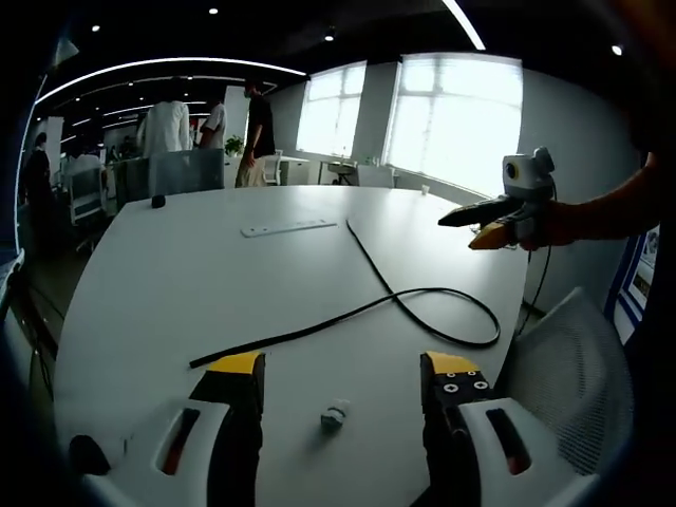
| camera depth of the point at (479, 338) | 12.3 inches |
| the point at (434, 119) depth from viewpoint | 88.7 inches |
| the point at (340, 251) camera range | 20.9 inches |
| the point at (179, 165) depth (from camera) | 34.5 inches |
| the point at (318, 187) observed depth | 50.1 inches |
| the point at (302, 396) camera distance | 7.9 inches |
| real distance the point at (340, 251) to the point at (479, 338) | 14.0 inches |
